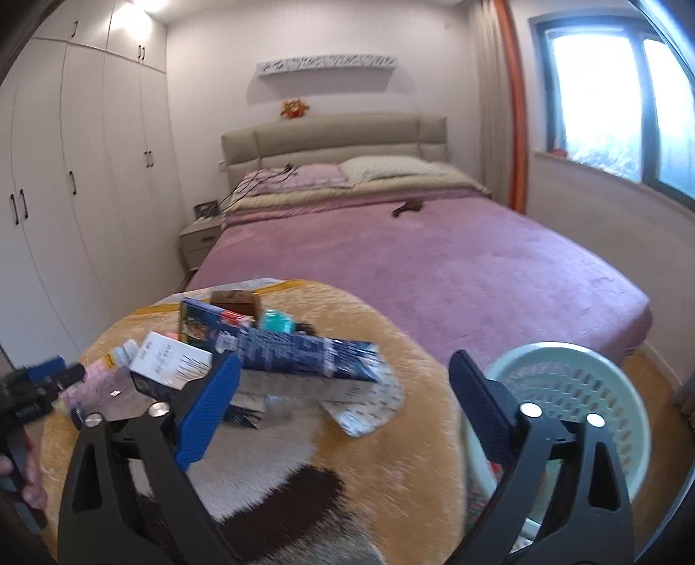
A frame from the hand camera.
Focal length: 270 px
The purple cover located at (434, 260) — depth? 884 mm
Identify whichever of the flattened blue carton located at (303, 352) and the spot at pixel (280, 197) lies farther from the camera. the spot at pixel (280, 197)
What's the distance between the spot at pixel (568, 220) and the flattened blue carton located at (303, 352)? 2106 mm
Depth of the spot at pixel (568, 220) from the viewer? 1413 mm
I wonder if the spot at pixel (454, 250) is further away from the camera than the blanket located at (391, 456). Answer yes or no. yes
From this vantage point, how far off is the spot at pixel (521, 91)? 1398 mm
